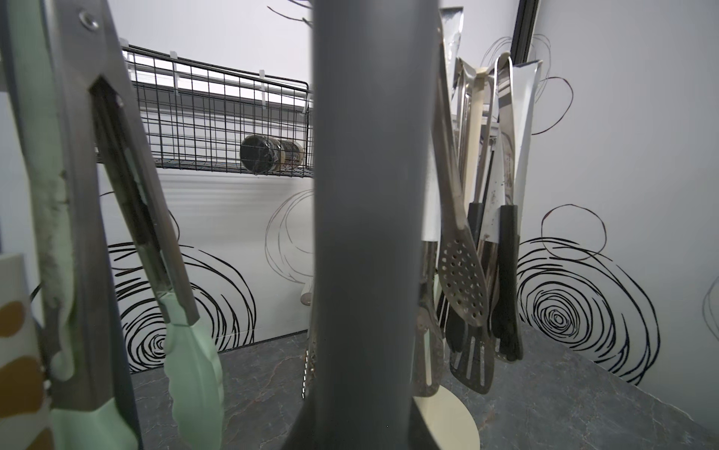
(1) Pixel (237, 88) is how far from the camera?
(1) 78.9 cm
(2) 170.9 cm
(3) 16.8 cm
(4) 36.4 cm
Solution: 4
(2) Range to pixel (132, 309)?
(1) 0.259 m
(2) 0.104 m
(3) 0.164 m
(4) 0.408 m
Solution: 4
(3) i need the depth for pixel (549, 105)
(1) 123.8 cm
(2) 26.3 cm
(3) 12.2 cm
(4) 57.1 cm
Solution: 4
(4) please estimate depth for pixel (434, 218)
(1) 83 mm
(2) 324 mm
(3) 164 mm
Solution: 3
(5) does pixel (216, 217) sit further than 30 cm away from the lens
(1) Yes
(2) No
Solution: 1
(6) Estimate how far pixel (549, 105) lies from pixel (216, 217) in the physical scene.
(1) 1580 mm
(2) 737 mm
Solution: 2
